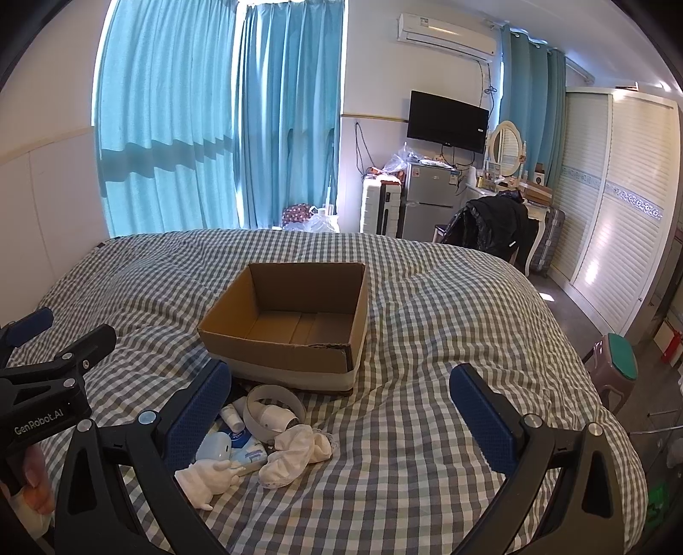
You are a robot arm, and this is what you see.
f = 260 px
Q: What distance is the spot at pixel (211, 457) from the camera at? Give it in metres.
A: About 0.22m from the camera.
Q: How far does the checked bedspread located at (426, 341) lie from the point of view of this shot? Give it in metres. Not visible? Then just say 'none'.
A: Around 0.42m.
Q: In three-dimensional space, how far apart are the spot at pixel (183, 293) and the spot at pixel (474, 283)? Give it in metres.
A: I'd say 0.62m.
